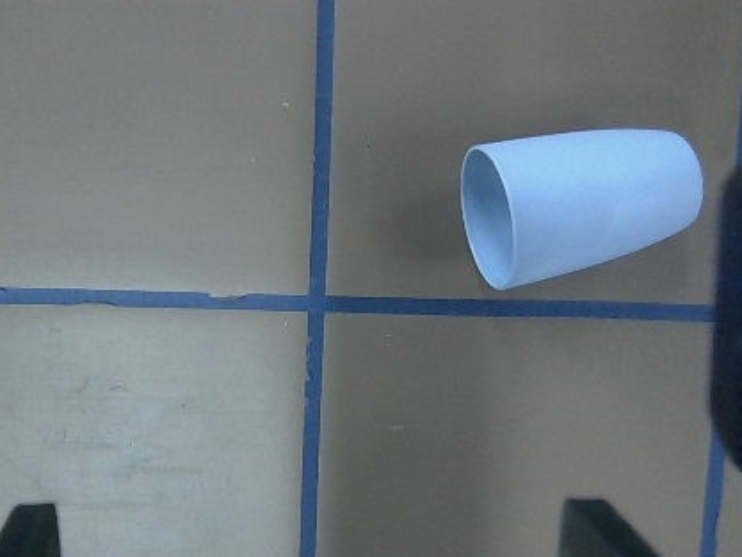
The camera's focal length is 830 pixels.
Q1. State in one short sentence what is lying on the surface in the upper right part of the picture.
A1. A light blue cup is lying on its side on the surface.

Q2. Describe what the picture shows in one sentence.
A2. A light blue cup lies on its side on a brownish-grey surface marked with a grid of blue lines, with blurry dark shapes at the edges of the view.

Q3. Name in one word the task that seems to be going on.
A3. Grasping

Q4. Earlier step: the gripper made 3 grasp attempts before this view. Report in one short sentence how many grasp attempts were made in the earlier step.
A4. The gripper made 3 grasp attempts.

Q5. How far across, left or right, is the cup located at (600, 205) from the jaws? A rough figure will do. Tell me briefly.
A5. Approximately 16 cm to the right.

